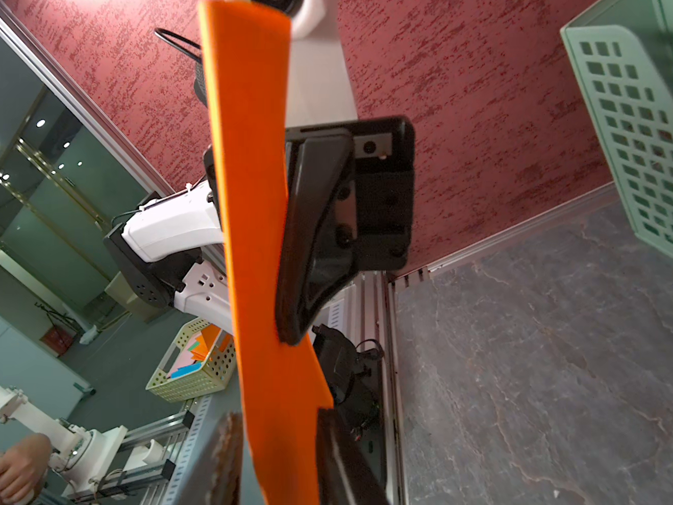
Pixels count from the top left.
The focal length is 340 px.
### In this picture, how far from the camera is the spot at pixel [131, 222]?
From the viewpoint of this photo, the spot at pixel [131, 222] is 36.9 cm away.

### How far is the spot at pixel [496, 400] from where the picture was taken?
The depth of the spot at pixel [496, 400] is 46.8 cm.

### Is the spot at pixel [410, 54] or the spot at pixel [668, 429] the nearer one?
Depth-wise, of the spot at pixel [410, 54] and the spot at pixel [668, 429], the nearer is the spot at pixel [668, 429].

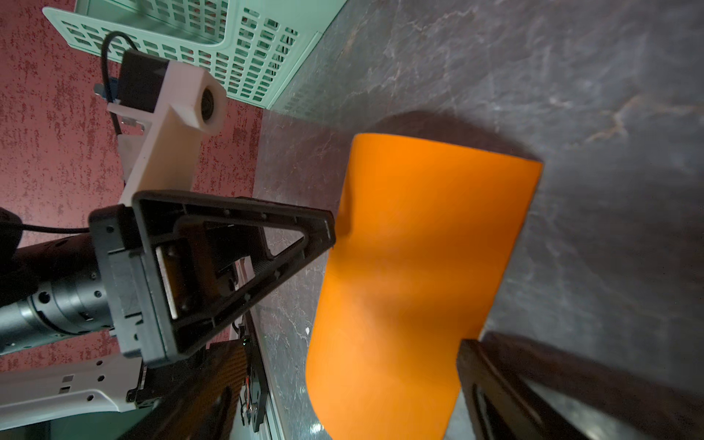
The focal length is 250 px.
### In this picture, how far from the camera is the spot at pixel [95, 173]?
From the viewpoint of this photo, the spot at pixel [95, 173] is 51.1 cm away.

### How far is the spot at pixel [142, 311] from where the picture was taken?
The depth of the spot at pixel [142, 311] is 10.6 cm.

### Is the spot at pixel [156, 180] or the spot at pixel [190, 244] the nearer one?
Depth-wise, of the spot at pixel [156, 180] and the spot at pixel [190, 244], the nearer is the spot at pixel [190, 244].

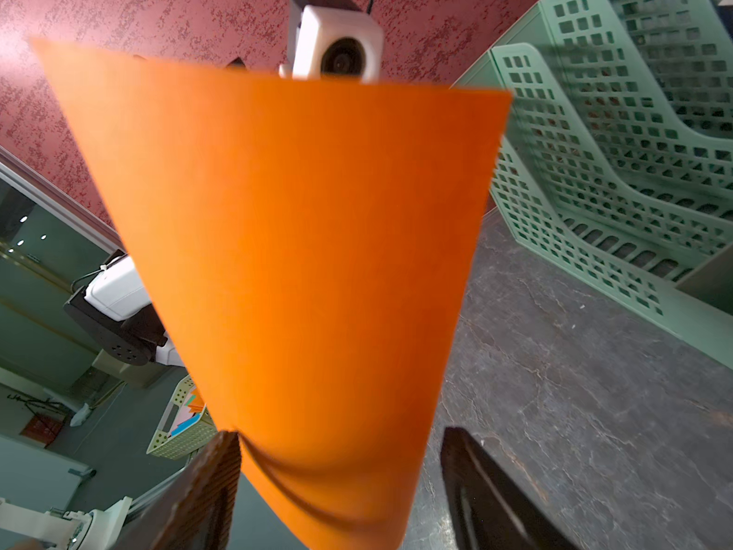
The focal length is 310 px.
### In this picture, how far from the camera is the spot at pixel [673, 179]?
From the viewpoint of this photo, the spot at pixel [673, 179] is 44.6 cm away.

### How far is the spot at pixel [696, 250] from where the picture was taken?
The depth of the spot at pixel [696, 250] is 37.7 cm.

### Is the spot at pixel [520, 214] or the spot at pixel [540, 411] the nearer one?
Depth-wise, of the spot at pixel [520, 214] and the spot at pixel [540, 411], the nearer is the spot at pixel [540, 411].

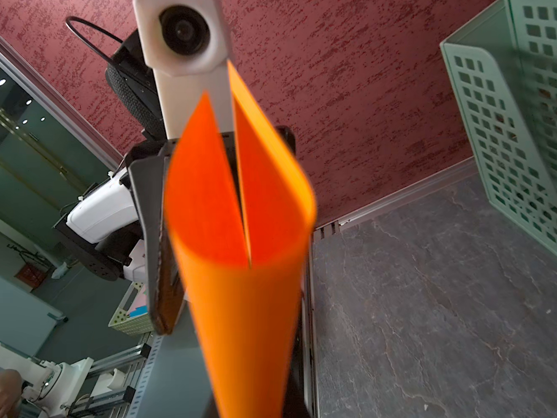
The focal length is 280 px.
### In this picture, how far from the camera is the spot at pixel [77, 230]?
From the viewpoint of this photo, the spot at pixel [77, 230] is 36.8 cm away.

### How far is the spot at pixel [504, 394] from where the picture was taken?
The depth of the spot at pixel [504, 394] is 35.6 cm.

